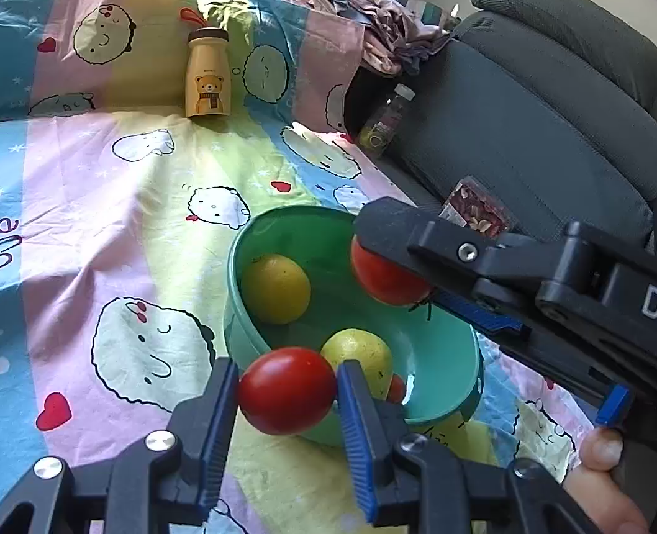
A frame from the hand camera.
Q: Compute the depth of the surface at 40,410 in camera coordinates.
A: 6.7 inches
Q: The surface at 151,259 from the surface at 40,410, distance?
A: 6.1 inches
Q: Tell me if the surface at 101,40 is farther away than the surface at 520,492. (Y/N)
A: Y
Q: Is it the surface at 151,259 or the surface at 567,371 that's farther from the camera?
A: the surface at 151,259
